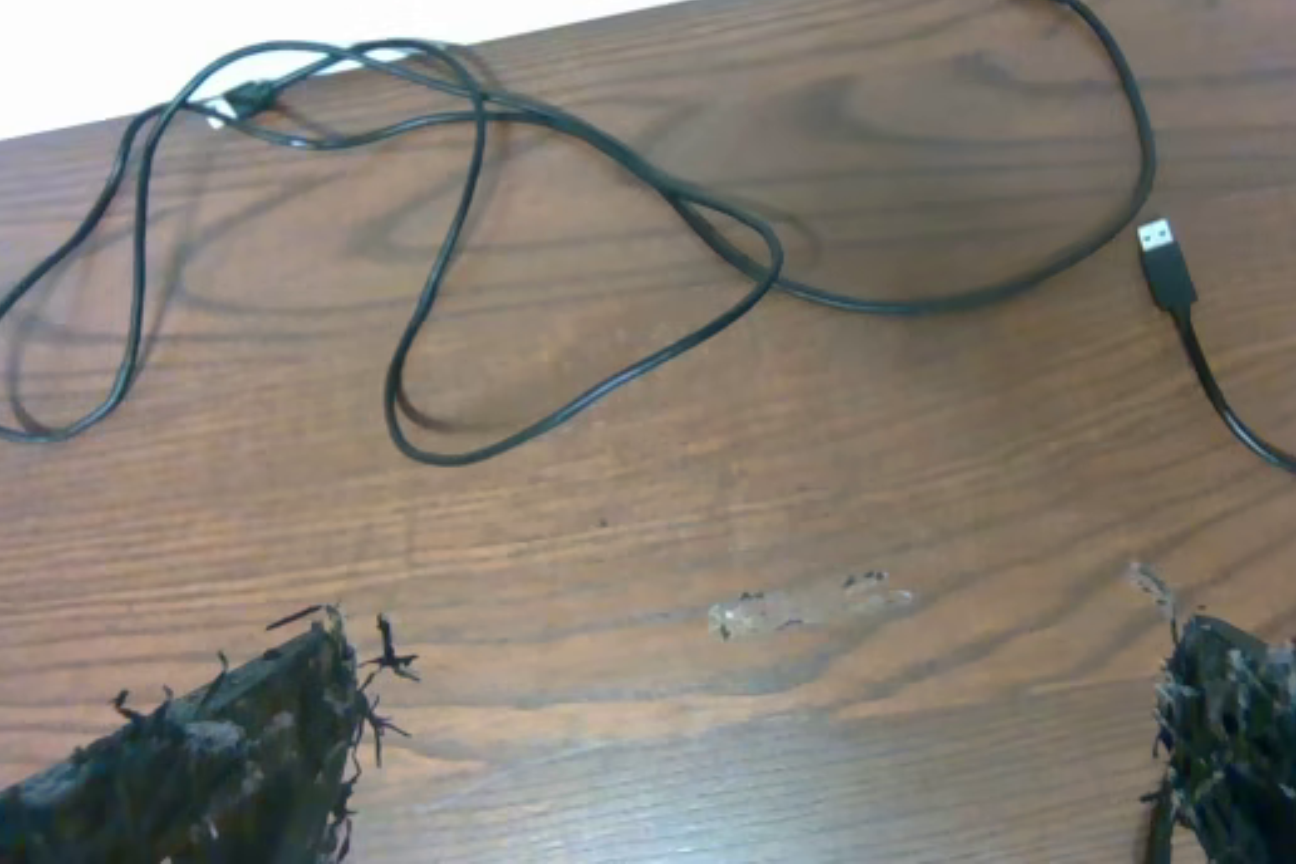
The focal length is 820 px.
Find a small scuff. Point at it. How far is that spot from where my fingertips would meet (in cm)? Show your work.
Where the fingertips would meet: pixel (739, 707), depth ≈ 9.5 cm
Small scuff: pixel (830, 601), depth ≈ 32.7 cm
Ahead = object depth − fingertip depth = 32.7 − 9.5 = 23.2 cm
Right of the fingertips ≈ 3.6 cm
Down from the fingertips ≈ 4.3 cm
Total distance = √(ahead² + right² + down²) = √(23.2² + 3.6² + 4.3²) = 23.9 cm
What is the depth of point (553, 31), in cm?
41.7
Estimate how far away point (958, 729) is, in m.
0.309
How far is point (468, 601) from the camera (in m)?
0.344
